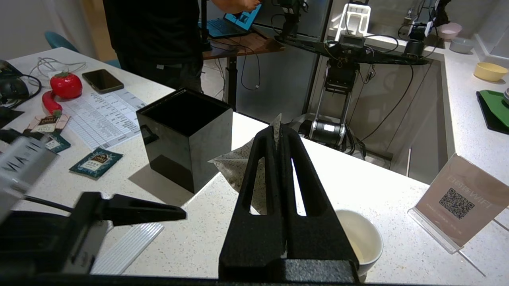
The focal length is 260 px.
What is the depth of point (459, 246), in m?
0.458
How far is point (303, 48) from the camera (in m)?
1.303
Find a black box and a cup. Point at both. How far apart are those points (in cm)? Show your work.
Black box: pixel (185, 136), depth ≈ 43.2 cm
Cup: pixel (360, 237), depth ≈ 39.7 cm
Offset across the image ≈ 32.6 cm
Depth offset = 43.2 - 39.7 = 3.5 cm
Straight-line distance = √(offset across the image² + depth offset²) = √(32.6² + 3.5²) = 32.8 cm
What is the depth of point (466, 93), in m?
0.972
